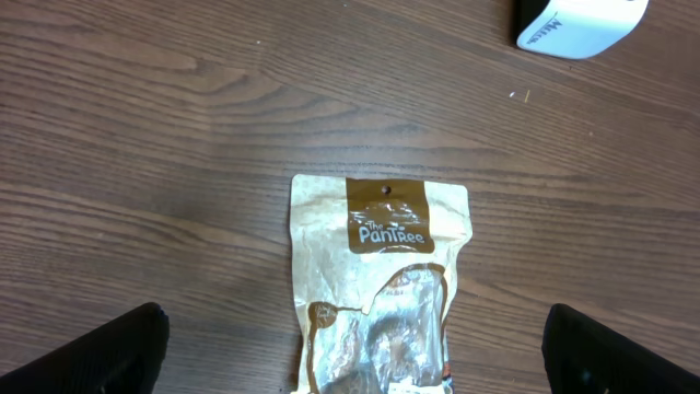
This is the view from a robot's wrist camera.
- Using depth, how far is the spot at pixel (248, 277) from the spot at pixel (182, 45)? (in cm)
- Estimated: 18.7 centimeters.
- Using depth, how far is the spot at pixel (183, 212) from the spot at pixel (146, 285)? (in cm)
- Estimated: 5.9 centimeters.
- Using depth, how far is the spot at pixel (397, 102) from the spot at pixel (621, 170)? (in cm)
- Estimated: 25.0 centimeters.
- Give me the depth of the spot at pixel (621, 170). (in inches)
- It's roughly 14.3 inches from the lens.
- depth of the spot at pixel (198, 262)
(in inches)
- It's about 10.6 inches away.
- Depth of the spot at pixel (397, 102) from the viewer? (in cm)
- Maybe 31.0 centimeters.
